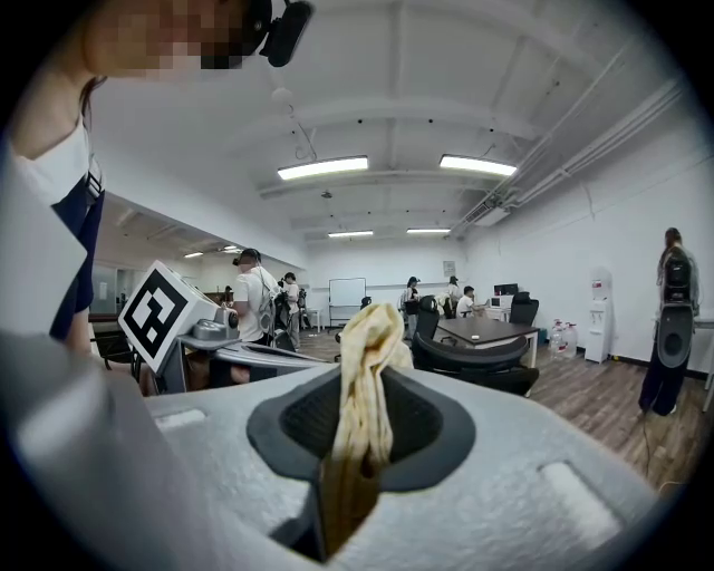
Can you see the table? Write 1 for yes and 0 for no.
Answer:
1
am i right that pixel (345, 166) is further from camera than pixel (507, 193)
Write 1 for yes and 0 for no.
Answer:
0
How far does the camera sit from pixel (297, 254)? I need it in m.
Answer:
5.50 m
